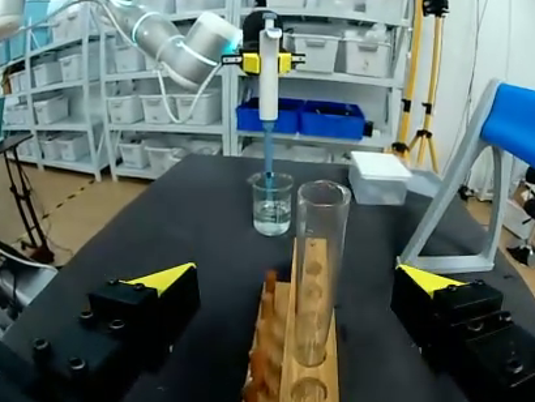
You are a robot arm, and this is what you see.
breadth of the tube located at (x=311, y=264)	20mm
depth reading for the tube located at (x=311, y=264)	112mm
